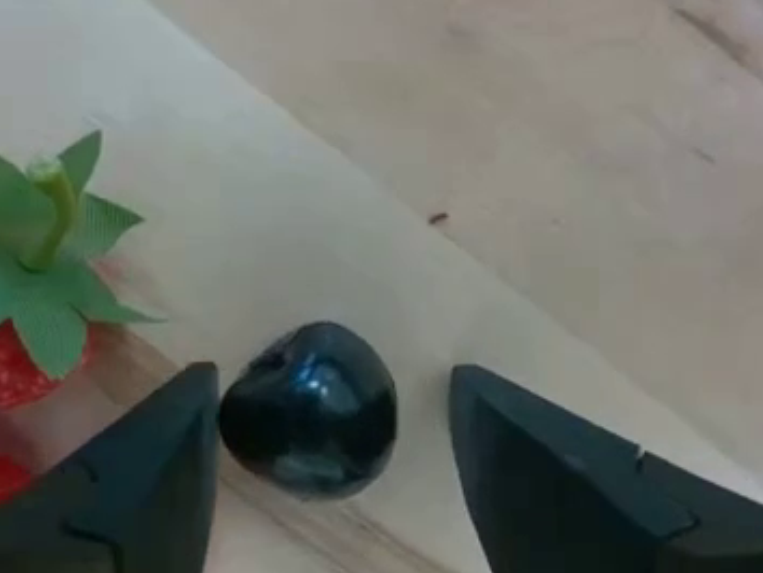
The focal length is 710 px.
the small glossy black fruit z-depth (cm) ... 9
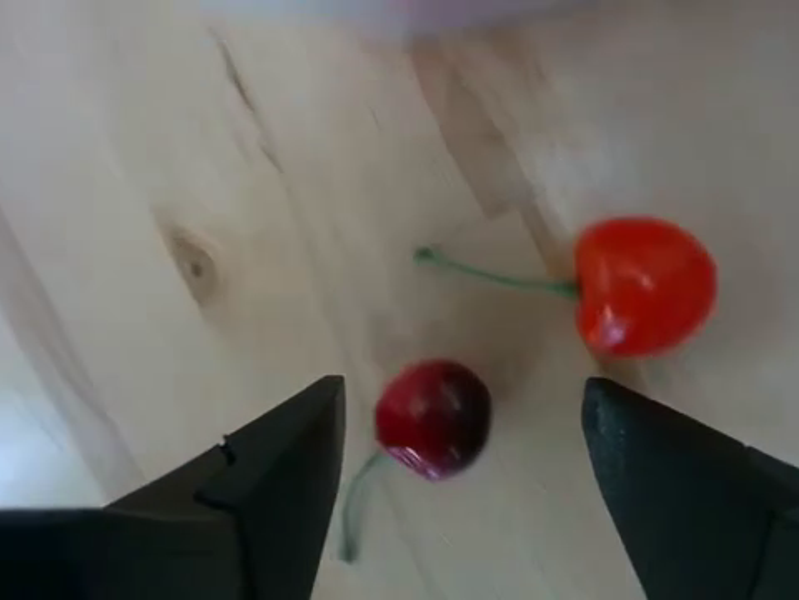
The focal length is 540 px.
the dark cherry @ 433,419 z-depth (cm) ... 10
